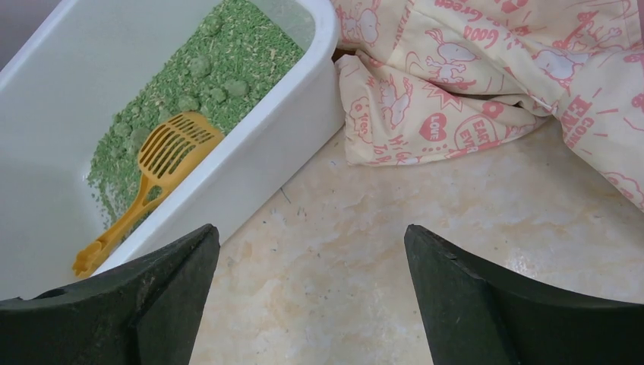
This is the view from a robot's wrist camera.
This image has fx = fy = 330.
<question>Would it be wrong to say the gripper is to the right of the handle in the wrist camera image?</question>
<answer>No</answer>
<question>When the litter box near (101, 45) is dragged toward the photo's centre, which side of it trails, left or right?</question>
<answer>Left</answer>
